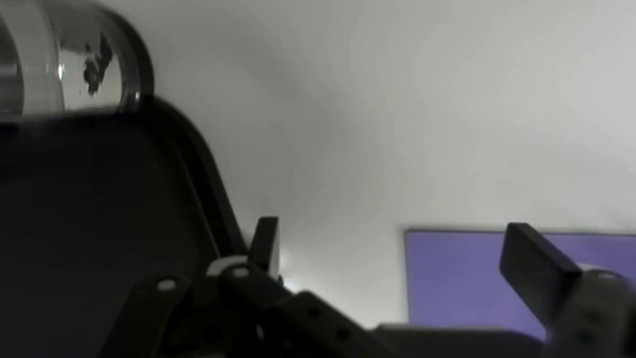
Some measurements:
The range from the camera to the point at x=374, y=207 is 0.272 metres.
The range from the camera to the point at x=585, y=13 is 0.216 metres.
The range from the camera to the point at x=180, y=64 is 0.297 metres.
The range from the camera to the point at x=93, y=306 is 0.244 metres.
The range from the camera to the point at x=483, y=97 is 0.239 metres.
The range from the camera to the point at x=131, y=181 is 0.278 metres.
